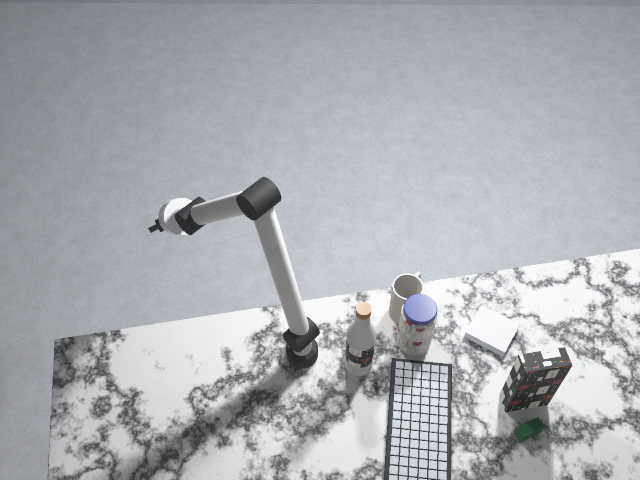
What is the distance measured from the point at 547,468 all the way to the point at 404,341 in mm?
376

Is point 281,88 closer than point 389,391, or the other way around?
point 389,391

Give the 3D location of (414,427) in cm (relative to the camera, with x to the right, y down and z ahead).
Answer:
(19.2, 38.1, 142.6)

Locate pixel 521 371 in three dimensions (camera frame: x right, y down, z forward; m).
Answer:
(0.384, 0.250, 1.337)

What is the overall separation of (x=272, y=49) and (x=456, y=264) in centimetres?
146.8

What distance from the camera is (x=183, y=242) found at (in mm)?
2695

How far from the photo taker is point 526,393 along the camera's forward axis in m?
1.399

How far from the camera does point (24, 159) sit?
9.704 feet

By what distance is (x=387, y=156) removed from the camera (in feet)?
9.732

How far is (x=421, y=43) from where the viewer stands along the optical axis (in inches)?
134.66

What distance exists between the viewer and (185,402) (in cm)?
147.7

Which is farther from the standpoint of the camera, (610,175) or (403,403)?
(610,175)

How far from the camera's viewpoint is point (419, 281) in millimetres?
1535

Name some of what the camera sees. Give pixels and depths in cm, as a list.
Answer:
- mug (405, 290): 159.1 cm
- box (492, 330): 155.6 cm

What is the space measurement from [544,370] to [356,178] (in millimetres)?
1669

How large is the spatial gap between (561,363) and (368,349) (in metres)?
0.371

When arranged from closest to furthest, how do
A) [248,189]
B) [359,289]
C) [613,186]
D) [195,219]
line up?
1. [248,189]
2. [195,219]
3. [359,289]
4. [613,186]

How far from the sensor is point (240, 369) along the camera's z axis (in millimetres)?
1523
